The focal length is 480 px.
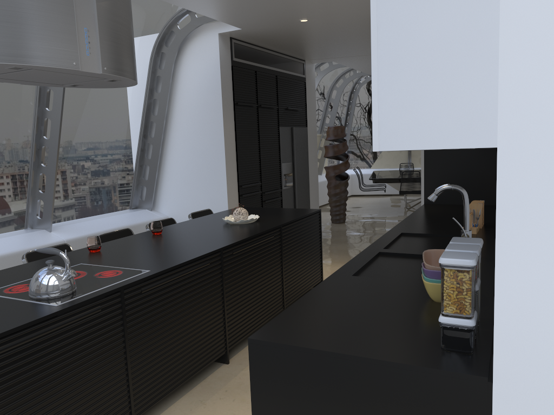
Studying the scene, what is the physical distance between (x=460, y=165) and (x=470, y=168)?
0.32 ft

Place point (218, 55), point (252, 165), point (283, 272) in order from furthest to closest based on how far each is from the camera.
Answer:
point (252, 165), point (218, 55), point (283, 272)

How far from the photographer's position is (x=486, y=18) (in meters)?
1.27

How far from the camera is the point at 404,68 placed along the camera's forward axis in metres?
1.38

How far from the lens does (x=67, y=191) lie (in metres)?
5.60

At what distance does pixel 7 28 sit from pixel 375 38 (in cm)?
158

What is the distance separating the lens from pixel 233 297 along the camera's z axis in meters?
3.50

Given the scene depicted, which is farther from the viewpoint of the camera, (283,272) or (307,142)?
(307,142)

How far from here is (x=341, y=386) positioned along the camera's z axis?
5.28 ft

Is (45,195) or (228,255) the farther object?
(45,195)

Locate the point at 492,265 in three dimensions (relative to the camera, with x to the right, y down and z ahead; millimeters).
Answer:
(1157, 313, 2581)

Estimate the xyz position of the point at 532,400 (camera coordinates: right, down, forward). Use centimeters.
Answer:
(73, 55, 137)

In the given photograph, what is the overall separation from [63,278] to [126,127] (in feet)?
13.3

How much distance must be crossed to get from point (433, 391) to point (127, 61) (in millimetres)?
2193

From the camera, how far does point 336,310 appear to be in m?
2.00

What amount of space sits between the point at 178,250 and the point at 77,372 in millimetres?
1159

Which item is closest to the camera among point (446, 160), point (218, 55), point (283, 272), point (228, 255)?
point (228, 255)

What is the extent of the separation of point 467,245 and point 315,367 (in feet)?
2.26

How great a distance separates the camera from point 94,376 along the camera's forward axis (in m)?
2.35

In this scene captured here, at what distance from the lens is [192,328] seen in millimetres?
3065

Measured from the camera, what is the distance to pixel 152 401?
8.98 ft

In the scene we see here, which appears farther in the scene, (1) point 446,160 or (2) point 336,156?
(2) point 336,156

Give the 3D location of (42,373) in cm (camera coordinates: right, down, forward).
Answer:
(-102, 72, 208)
